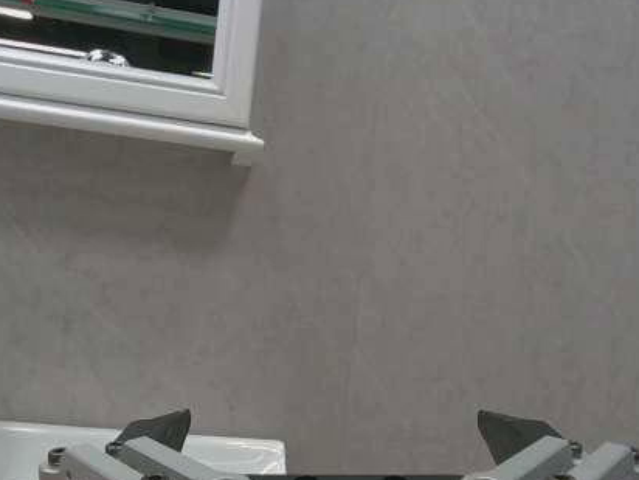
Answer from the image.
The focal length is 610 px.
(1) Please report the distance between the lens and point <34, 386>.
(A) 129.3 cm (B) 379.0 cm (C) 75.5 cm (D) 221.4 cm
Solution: C
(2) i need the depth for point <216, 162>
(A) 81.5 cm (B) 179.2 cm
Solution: A
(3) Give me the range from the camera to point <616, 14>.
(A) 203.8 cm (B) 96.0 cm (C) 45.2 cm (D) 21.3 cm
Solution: B
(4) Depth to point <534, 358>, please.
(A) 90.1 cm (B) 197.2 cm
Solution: A
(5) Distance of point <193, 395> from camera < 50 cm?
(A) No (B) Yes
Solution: A
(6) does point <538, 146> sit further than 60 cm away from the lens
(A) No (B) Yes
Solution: B
